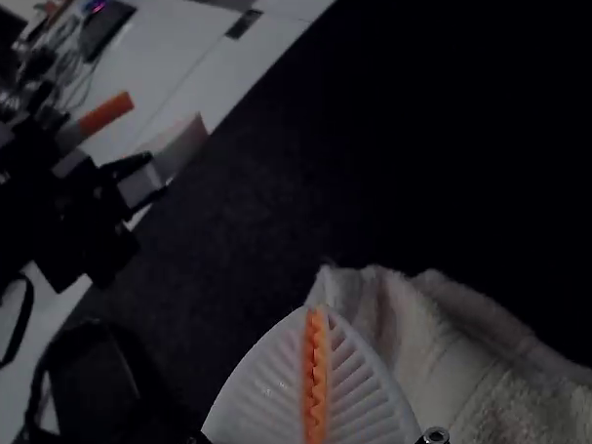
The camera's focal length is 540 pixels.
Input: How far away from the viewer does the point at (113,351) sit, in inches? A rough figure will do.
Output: The depth is 16 in.
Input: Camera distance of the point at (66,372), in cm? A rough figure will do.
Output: The point at (66,372) sits about 45 cm away.
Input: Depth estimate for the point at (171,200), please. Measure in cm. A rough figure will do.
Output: 47 cm from the camera.
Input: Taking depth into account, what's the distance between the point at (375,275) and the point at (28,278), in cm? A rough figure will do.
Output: approx 61 cm
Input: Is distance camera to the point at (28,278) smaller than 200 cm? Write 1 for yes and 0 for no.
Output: 1
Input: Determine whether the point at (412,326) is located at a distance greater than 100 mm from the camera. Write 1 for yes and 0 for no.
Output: 1
